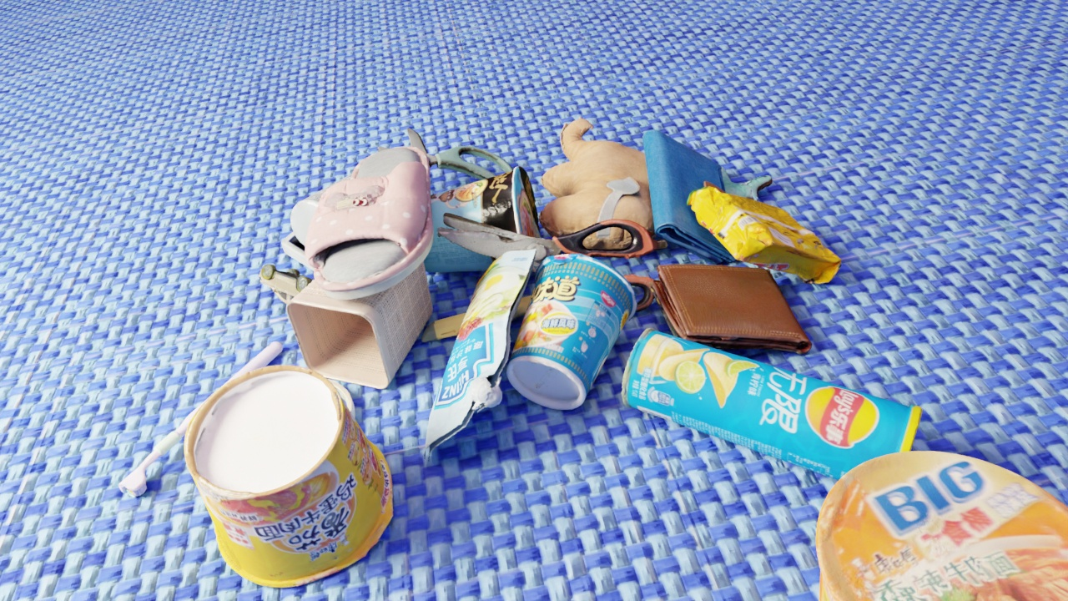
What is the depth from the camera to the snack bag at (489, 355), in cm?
65.7
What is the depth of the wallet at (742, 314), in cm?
69.4
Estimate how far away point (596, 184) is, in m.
0.809
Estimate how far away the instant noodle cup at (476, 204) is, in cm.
79.3
